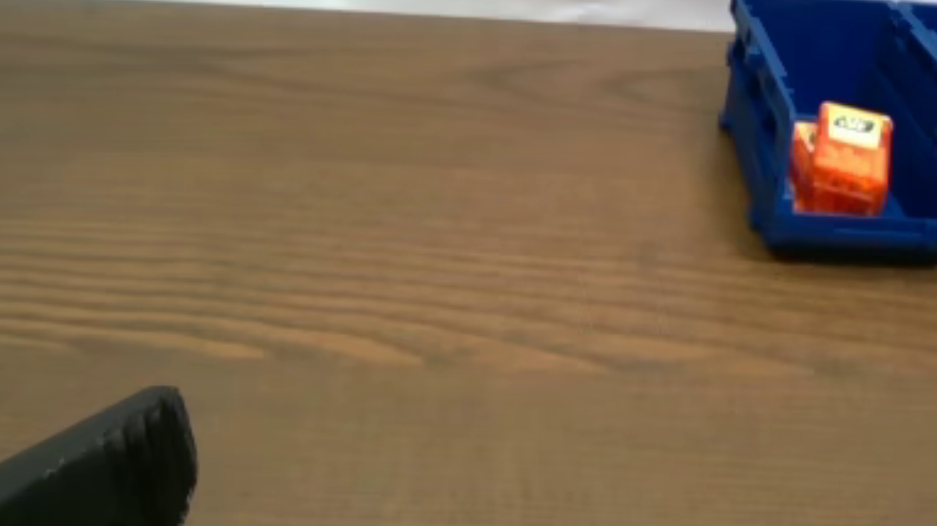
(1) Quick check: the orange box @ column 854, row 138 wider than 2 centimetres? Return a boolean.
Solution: True
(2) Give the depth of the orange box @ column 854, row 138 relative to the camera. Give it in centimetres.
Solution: ~39.9 centimetres.
